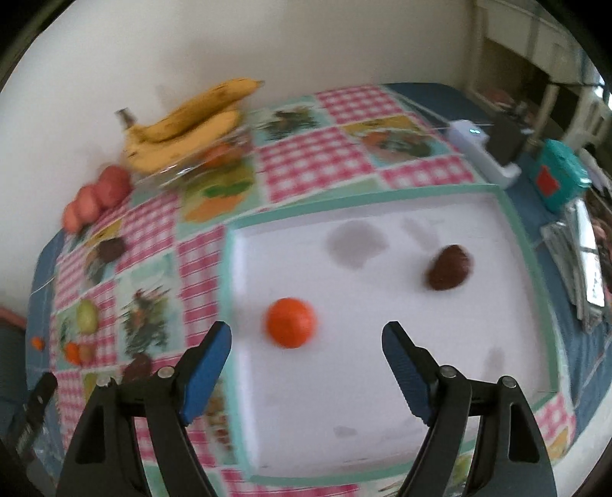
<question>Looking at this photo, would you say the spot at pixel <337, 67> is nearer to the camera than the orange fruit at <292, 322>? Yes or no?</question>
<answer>No.</answer>
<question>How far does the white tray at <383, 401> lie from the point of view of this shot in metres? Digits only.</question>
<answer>0.157</answer>
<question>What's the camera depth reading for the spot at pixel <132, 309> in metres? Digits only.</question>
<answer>0.232</answer>
